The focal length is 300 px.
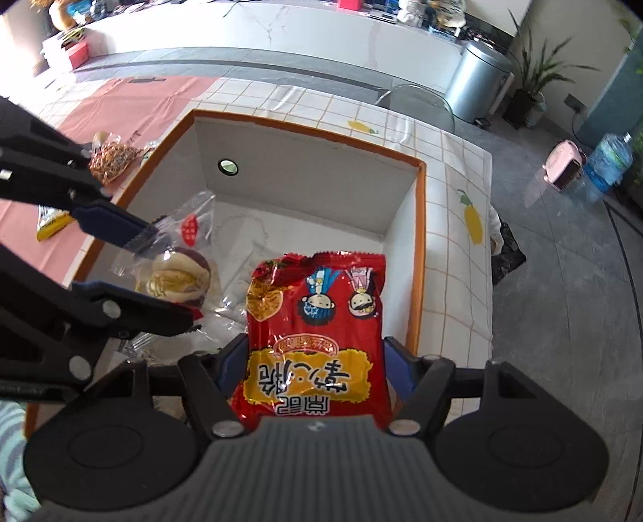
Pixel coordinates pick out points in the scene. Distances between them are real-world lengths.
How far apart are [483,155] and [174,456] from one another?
595 millimetres

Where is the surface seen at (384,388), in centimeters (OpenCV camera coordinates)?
(3.2, 5.7, 13.5)

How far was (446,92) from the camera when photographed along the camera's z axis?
1288mm

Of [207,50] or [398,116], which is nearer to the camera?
[398,116]

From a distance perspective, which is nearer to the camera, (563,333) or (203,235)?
(203,235)

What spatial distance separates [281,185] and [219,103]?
24.6 centimetres

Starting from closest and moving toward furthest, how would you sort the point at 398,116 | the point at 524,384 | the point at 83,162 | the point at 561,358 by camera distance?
the point at 524,384
the point at 83,162
the point at 398,116
the point at 561,358

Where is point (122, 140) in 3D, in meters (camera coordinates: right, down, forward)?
(-0.304, -0.203, 0.363)

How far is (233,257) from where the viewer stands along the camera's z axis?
0.970 feet

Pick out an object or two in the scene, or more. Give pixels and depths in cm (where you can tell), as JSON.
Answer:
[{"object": "red snack bag", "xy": [318, 321], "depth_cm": 15.2}, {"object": "yellow packet", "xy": [52, 223]}, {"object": "pastry", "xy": [177, 273], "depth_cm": 13.0}, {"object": "brown crispy packet", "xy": [113, 157], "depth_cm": 31.8}]

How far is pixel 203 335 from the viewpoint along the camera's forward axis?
25.5 centimetres

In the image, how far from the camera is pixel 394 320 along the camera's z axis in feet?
0.70

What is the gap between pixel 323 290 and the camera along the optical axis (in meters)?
0.16

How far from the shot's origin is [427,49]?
1159mm

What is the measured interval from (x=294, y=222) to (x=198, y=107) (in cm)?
27.9

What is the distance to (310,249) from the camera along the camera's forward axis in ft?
1.02

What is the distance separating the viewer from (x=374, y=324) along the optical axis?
152mm

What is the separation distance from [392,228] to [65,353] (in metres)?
0.28
